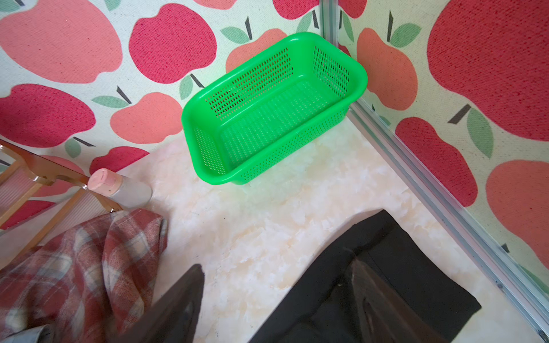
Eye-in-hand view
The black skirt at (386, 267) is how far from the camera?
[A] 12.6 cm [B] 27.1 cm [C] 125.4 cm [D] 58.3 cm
[B] 27.1 cm
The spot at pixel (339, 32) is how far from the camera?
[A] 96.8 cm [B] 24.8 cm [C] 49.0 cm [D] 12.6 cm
[C] 49.0 cm
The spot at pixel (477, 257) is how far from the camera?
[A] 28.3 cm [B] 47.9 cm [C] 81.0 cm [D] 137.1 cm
[A] 28.3 cm
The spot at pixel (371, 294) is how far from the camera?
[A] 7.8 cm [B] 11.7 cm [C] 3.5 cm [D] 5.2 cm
[A] 7.8 cm
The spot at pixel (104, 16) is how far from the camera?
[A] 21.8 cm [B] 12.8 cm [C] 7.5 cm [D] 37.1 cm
[D] 37.1 cm
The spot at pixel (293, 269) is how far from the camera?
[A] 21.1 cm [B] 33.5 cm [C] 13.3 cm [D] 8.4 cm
[B] 33.5 cm
